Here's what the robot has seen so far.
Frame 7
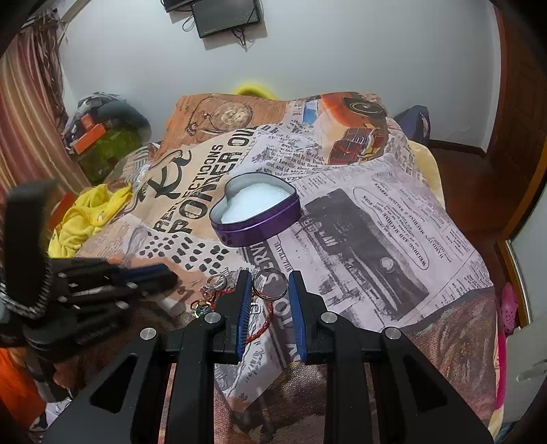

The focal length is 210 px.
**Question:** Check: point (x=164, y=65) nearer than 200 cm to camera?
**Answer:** Yes.

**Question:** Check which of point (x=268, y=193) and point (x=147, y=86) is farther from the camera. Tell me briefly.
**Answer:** Farther: point (x=147, y=86)

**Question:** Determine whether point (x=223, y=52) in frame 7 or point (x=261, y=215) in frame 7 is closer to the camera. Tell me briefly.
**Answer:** Looks like point (x=261, y=215) in frame 7.

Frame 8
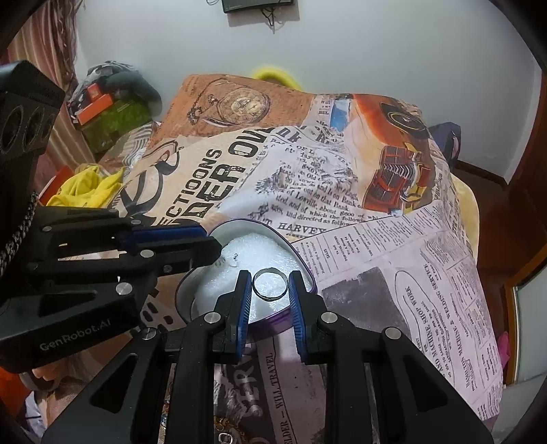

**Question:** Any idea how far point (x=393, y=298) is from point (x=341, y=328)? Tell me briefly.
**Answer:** About 10.4 cm.

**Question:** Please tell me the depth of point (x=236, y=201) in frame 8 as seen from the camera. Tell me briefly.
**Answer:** Depth: 21.5 cm.

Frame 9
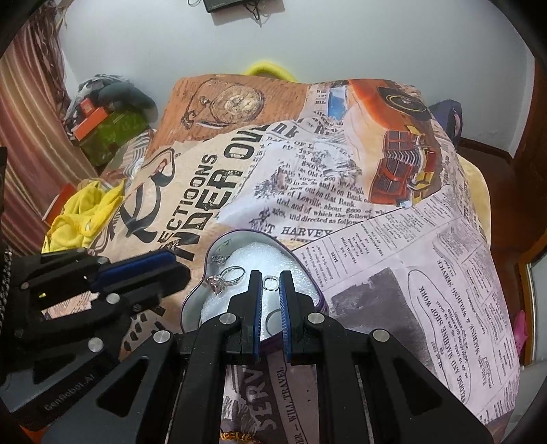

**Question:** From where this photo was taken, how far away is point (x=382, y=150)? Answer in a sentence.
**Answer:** It's 27.8 cm away.

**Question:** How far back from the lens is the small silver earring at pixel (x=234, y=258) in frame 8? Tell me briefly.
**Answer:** Roughly 17.1 cm.

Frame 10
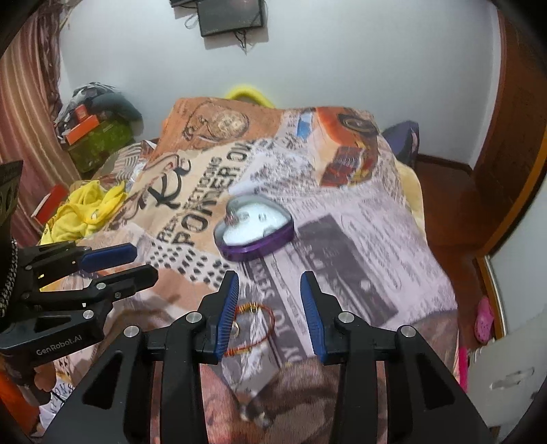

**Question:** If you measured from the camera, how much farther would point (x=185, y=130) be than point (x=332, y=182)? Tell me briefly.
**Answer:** 21.0 cm.

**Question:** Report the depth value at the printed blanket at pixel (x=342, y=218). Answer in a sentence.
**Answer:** Its depth is about 28.6 cm.

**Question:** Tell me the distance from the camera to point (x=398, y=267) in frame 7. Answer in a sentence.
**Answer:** Its depth is about 16.3 cm.

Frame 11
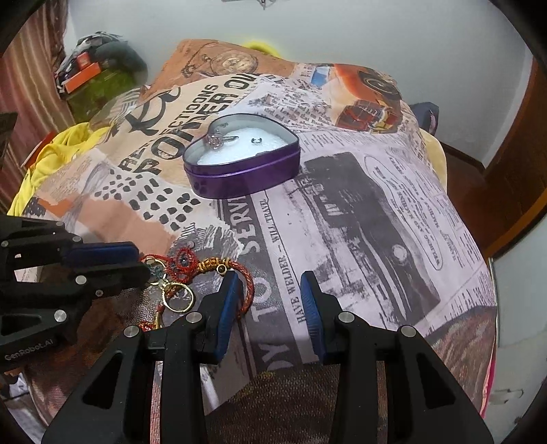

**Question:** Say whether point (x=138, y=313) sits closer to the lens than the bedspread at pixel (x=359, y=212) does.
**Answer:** Yes.

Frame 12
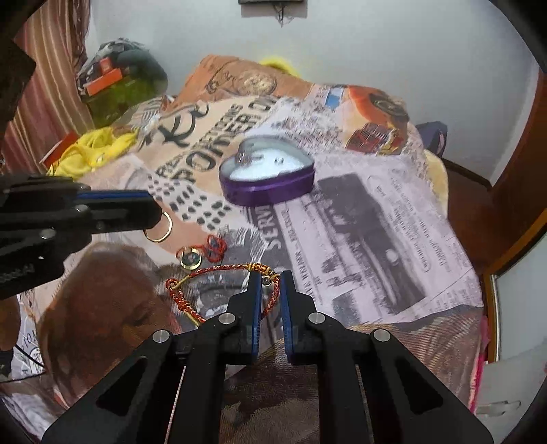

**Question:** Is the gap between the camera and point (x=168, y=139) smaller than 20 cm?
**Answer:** No.

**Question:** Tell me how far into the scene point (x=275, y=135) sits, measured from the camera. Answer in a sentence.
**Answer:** I'd say 28.9 cm.

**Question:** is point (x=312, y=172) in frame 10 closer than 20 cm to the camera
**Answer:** No.

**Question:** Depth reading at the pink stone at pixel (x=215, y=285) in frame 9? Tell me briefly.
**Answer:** Looks like 15.4 cm.

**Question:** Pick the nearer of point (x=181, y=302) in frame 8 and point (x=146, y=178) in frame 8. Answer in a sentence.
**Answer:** The closer one is point (x=181, y=302) in frame 8.

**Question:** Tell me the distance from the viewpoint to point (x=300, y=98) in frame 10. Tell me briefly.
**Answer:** Close to 121.1 cm.

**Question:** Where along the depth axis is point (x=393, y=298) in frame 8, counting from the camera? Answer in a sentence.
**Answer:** It's 14.1 cm away.

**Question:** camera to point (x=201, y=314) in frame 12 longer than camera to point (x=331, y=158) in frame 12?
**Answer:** No.

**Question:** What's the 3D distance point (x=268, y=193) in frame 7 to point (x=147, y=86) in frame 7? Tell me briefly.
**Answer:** Just about 165.1 cm.

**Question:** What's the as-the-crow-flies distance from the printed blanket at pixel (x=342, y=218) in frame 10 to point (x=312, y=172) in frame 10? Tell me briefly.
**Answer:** 12.7 cm

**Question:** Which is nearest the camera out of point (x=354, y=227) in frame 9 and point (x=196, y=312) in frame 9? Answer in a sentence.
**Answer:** Point (x=196, y=312) in frame 9 is the nearer one.

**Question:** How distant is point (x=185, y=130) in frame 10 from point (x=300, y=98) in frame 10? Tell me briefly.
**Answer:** Somewhere around 95.8 cm.

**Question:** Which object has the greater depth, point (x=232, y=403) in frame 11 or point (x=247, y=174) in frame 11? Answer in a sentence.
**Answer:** Point (x=247, y=174) in frame 11 lies farther out.

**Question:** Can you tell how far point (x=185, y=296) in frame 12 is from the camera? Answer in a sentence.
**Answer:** It's about 14.8 cm away.

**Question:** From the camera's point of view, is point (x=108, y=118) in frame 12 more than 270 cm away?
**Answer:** No.

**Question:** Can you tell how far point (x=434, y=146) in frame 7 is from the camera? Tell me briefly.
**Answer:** 125.0 cm or so.

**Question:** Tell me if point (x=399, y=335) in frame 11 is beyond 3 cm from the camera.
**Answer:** Yes.

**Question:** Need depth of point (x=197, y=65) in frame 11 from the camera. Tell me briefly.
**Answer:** About 42.9 cm from the camera.

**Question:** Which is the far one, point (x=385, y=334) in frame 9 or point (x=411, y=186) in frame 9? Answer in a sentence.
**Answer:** Point (x=411, y=186) in frame 9 is the farther one.

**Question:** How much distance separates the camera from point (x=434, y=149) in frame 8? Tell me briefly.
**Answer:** Estimated at 34.3 cm.

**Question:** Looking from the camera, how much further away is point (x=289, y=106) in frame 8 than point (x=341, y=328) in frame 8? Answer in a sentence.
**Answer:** The gap is 41.8 cm.

